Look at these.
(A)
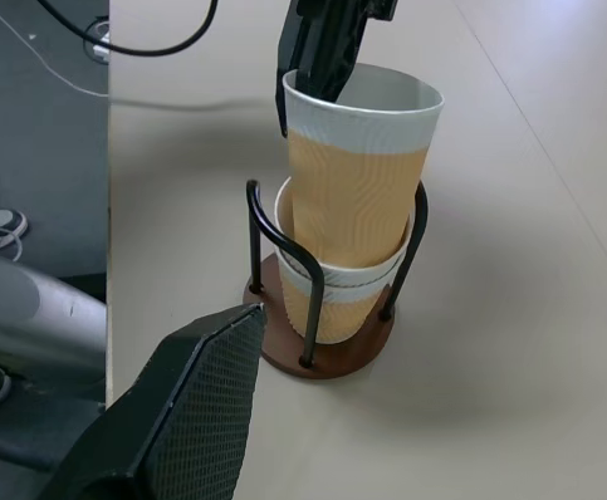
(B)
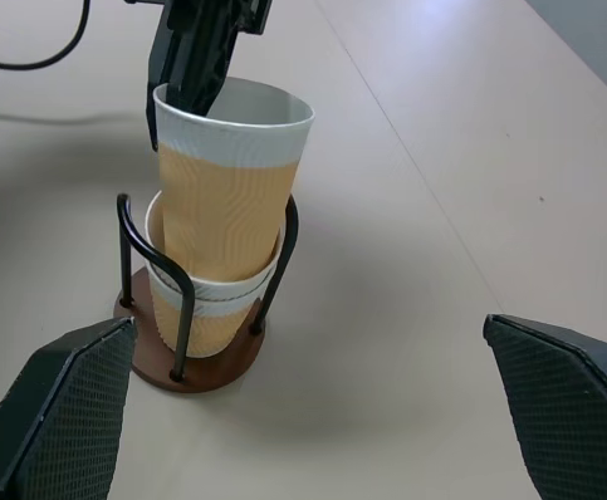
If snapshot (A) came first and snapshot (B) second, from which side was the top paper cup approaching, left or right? Right
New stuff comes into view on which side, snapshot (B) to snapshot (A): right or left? Left
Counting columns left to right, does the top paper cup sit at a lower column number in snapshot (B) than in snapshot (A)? Yes
